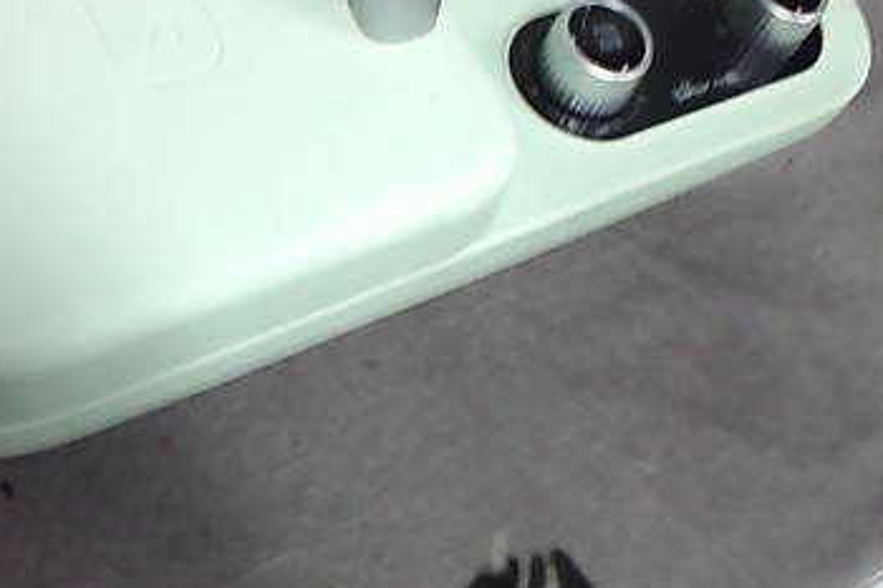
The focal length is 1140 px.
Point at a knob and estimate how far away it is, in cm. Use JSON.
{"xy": [596, 51], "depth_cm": 35.3}
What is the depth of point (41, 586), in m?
0.306
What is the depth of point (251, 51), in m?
0.292
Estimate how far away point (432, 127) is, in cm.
30.2
